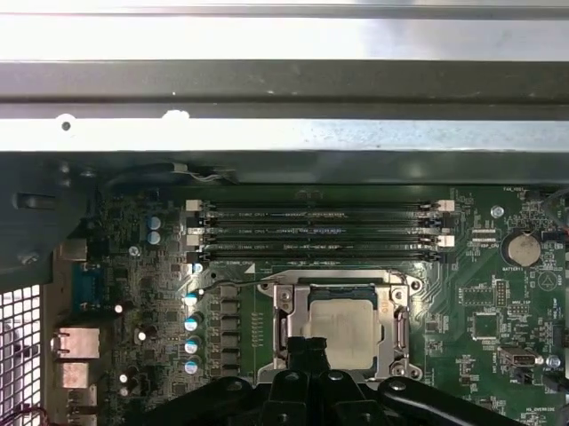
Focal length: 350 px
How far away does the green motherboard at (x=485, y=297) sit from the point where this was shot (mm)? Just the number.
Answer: 220
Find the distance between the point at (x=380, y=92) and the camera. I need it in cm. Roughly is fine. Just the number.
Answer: 7
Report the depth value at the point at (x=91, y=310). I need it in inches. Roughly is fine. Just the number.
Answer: 8
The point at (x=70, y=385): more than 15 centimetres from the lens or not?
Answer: Yes.
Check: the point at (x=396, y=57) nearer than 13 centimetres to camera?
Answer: Yes.
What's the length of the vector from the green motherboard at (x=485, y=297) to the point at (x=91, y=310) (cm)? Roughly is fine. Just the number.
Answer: 25
